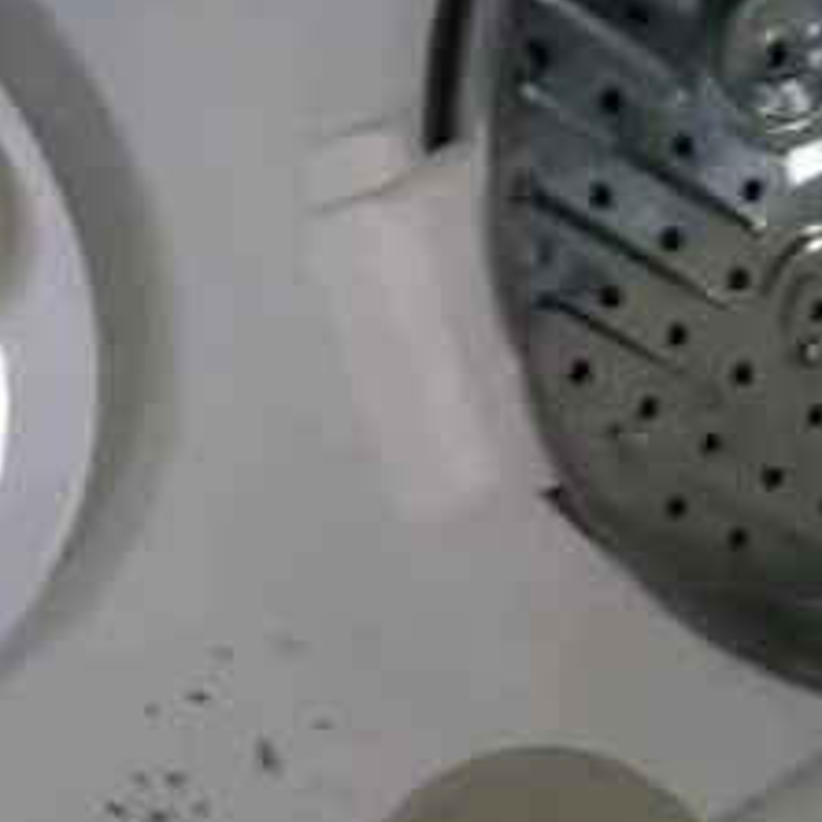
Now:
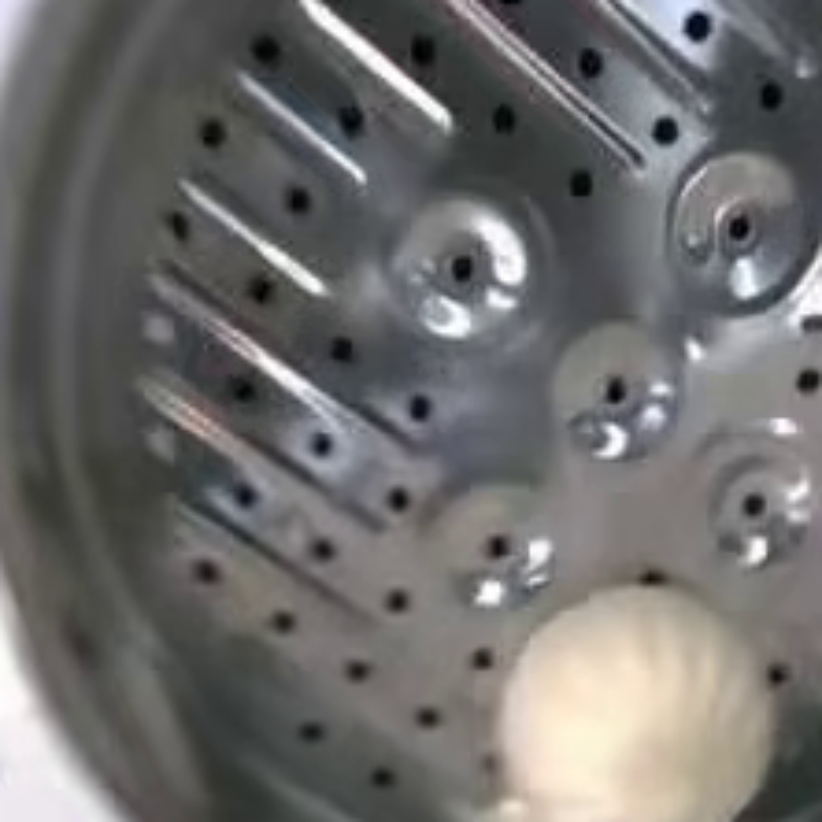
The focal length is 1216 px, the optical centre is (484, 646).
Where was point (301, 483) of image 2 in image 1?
[657, 276]
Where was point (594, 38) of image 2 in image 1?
out of view
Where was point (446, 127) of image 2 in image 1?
out of view
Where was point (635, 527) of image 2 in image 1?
out of view
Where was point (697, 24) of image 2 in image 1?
out of view
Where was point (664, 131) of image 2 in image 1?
out of view
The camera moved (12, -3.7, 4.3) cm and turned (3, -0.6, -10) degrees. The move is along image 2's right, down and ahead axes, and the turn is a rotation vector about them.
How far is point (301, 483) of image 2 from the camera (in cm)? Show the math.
In image 1: (657, 276)
Lens distortion: small
Corrected for the turn = (657, 276) rotated by (-3, 0.6, 10) degrees = (723, 380)
Disparity in x = 723 - 301 = 422 px
Pixels from centre = 723 - 484 = 239 px
Depth = (focal length · move right - pixels from centre · move ahead) / disparity = (1216 · 12 - 239 · 4.3) / 422 = (14592 - 1027.7) / 422 = 13564.3 / 422 = 32.1 cm
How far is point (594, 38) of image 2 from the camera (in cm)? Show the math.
In image 1: out of view, so can't triangulate
Depth by eye ≈ 29.3 cm
